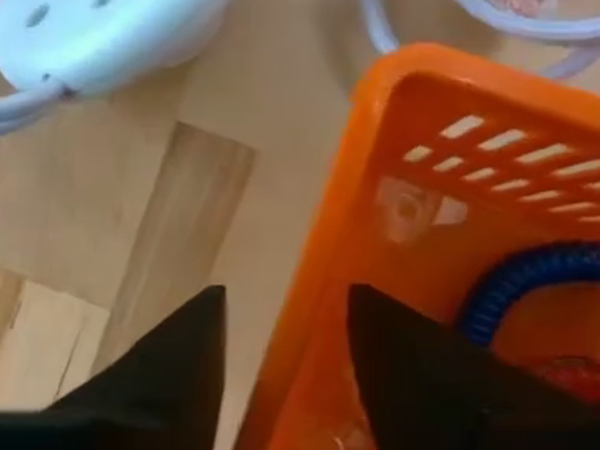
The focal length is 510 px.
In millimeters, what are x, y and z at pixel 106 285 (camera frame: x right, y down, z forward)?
(-51, 16, 129)

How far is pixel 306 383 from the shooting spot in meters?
0.13

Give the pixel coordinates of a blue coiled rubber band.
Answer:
[574,261]

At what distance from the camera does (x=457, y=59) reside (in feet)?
0.24

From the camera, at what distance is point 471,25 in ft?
0.42

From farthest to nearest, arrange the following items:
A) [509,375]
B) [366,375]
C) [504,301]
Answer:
[504,301], [366,375], [509,375]

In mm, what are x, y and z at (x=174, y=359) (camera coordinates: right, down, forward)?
(-18, 19, 70)

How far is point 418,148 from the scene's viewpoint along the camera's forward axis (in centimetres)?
10.9

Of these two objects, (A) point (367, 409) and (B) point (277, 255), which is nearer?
(A) point (367, 409)

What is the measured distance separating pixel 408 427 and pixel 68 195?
0.10m

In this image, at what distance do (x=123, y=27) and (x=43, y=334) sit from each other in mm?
87

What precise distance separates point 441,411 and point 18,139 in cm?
11.7

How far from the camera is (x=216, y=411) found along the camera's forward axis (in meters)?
0.09

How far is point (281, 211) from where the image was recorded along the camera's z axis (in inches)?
5.12

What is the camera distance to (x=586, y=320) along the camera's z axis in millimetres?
134

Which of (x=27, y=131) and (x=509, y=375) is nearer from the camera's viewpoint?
(x=509, y=375)

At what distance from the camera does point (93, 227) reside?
0.13 metres

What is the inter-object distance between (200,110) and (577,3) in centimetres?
9.5
